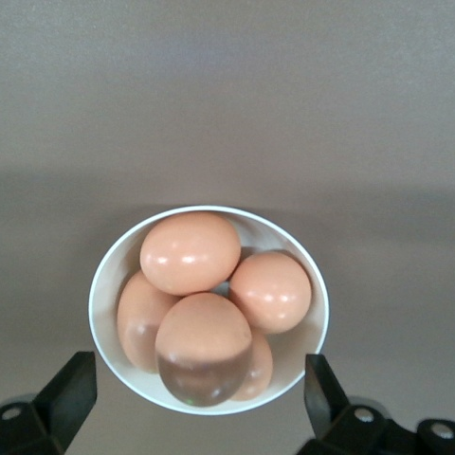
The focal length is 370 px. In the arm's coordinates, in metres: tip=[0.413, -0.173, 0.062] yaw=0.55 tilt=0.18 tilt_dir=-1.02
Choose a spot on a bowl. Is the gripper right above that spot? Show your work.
Bowl: at (109, 275)
Where the gripper would land: (203, 362)
Error right in the image ~ -0.049 m
Error up in the image ~ 0.029 m
Image right, in the arm's axes = (cos(yaw), sin(yaw)) = (cos(0.55), sin(0.55)) = (0.853, 0.523)
Image up, in the arm's axes = (-sin(yaw), cos(yaw)) = (-0.523, 0.853)
Move = error right * image right + error up * image up = -0.049 * (0.853, 0.523) + 0.029 * (-0.523, 0.853) = (-0.057, -0.001) m
Goal = tip + move = (0.413, -0.173) + (-0.057, -0.001) = (0.356, -0.174) m
Length of the move = sqrt((-0.057)**2 + (-0.001)**2) = 0.057 m
Lined up (within 0.02 m)? 0.057 >= 0.02, so no
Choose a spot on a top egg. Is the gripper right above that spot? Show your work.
Top egg: at (204, 346)
Where the gripper would land: (203, 362)
Error right in the image ~ 0.001 m
Error up in the image ~ 0.013 m
Image right, in the arm's axes = (cos(yaw), sin(yaw)) = (cos(0.55), sin(0.55)) = (0.853, 0.523)
Image up, in the arm's axes = (-sin(yaw), cos(yaw)) = (-0.523, 0.853)
Move = error right * image right + error up * image up = 0.001 * (0.853, 0.523) + 0.013 * (-0.523, 0.853) = (-0.006, 0.012) m
Goal = tip + move = (0.413, -0.173) + (-0.006, 0.012) = (0.407, -0.161) m
Length of the move = sqrt((-0.006)**2 + 0.012**2) = 0.013 m
Lined up (within 0.02 m)? 0.013 < 0.02, so yes
